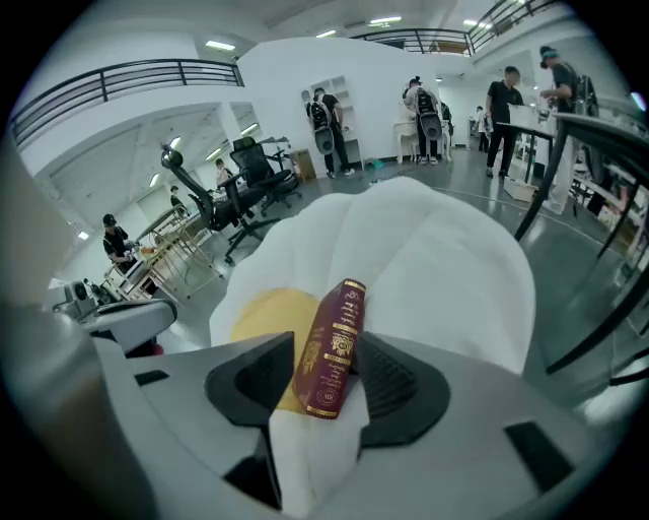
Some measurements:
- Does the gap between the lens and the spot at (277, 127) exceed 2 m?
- Yes.
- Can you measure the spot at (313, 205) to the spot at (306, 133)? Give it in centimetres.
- Estimated: 335.1 cm.
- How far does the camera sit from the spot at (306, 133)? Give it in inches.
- Depth: 107.4 in.
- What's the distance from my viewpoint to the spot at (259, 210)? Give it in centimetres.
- It's roughly 216.8 cm from the lens.
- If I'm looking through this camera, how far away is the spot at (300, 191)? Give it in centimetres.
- 250.1 cm from the camera.
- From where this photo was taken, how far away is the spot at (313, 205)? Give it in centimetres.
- Depth: 50.4 cm.
